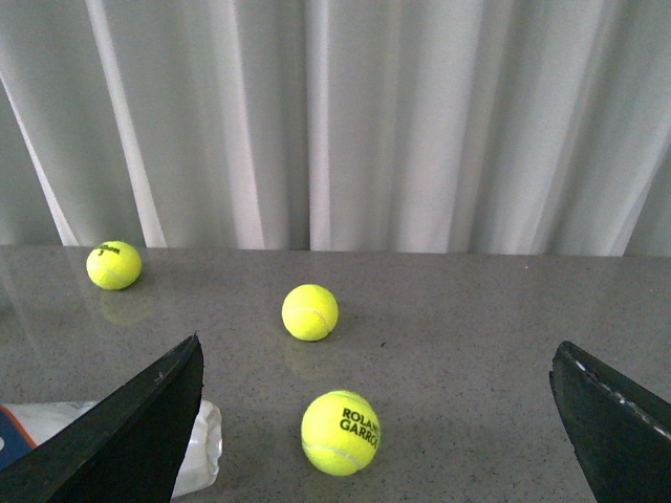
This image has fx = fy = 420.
larger camera distance the surface at x=296, y=173 or the printed ball @ x=341, y=431: the surface at x=296, y=173
camera-to-surface at x=217, y=400 distance: 0.431 m
viewer distance to the surface at x=290, y=221: 0.719 m
camera-nearest of the surface at x=370, y=438 and the surface at x=427, y=51: the surface at x=370, y=438
the surface at x=222, y=374 depth: 0.462 m
the surface at x=531, y=81 camera distance: 0.593 m
